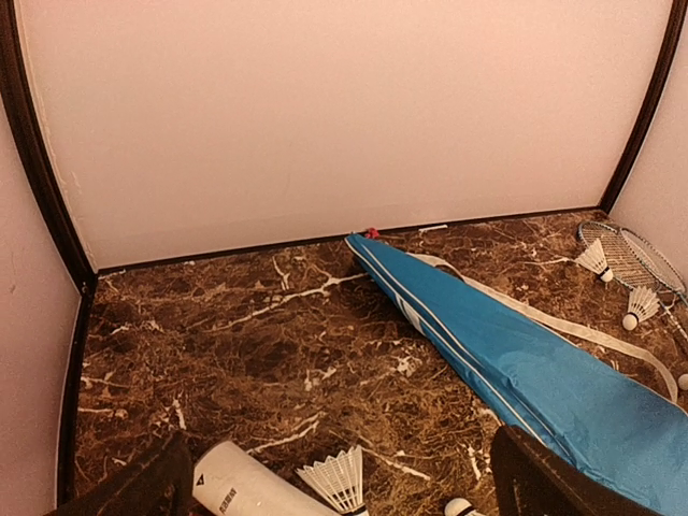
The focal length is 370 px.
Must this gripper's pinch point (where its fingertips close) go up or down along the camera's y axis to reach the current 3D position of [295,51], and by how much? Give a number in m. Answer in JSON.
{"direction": "up", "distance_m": 0.316}

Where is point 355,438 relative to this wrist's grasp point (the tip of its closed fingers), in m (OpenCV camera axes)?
(0.019, 0.132, 0.261)

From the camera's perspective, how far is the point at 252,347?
430 mm

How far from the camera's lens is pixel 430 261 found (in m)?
0.554

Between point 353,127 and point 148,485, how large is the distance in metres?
0.508

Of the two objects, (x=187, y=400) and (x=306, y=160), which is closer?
(x=187, y=400)

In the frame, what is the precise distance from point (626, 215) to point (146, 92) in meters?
1.087

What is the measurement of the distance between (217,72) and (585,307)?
0.652m

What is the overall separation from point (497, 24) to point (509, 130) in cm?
20.0

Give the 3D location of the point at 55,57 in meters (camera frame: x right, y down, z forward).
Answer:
(-0.340, -0.246, 0.311)

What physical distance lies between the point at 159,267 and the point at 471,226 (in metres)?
0.544

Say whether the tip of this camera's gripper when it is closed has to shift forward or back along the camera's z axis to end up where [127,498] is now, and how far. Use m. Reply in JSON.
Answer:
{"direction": "back", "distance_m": 0.034}

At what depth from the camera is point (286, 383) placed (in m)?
0.398

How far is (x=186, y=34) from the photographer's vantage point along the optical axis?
0.358m

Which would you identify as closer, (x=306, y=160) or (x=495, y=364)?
(x=495, y=364)

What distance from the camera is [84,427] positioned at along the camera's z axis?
1.050ft

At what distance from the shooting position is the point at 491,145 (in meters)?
0.598

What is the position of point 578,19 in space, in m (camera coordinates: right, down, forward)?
(0.435, -0.426, 0.458)

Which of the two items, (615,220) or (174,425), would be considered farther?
(615,220)

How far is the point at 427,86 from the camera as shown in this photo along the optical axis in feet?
1.619

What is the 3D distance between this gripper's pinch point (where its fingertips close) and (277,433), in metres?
0.295

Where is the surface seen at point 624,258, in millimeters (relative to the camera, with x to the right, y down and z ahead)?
(621, -2, 623)

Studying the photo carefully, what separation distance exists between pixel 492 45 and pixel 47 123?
25.50 inches

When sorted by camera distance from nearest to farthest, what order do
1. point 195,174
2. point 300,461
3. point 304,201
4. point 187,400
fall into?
point 300,461 → point 187,400 → point 195,174 → point 304,201

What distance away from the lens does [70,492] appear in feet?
0.862

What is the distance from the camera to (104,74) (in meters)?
0.353

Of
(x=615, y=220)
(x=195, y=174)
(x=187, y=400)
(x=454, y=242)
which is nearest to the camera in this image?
(x=187, y=400)
